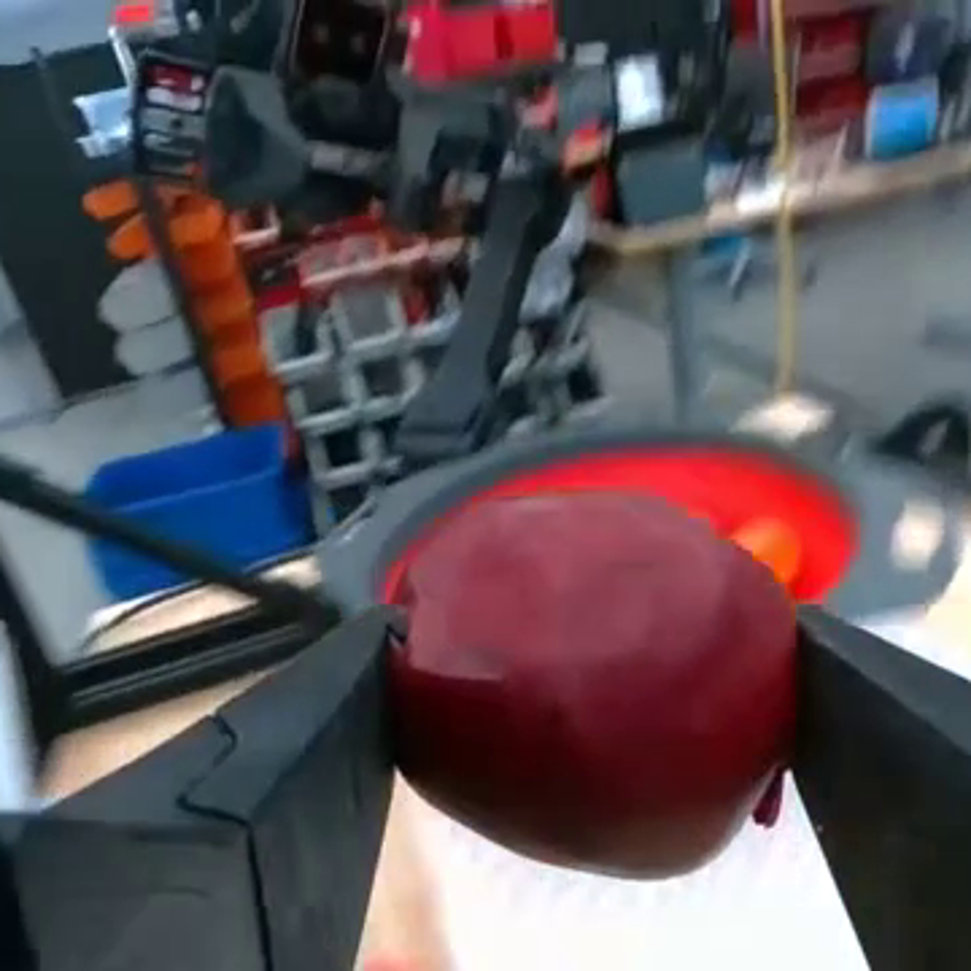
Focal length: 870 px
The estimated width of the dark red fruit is 4.3 centimeters.
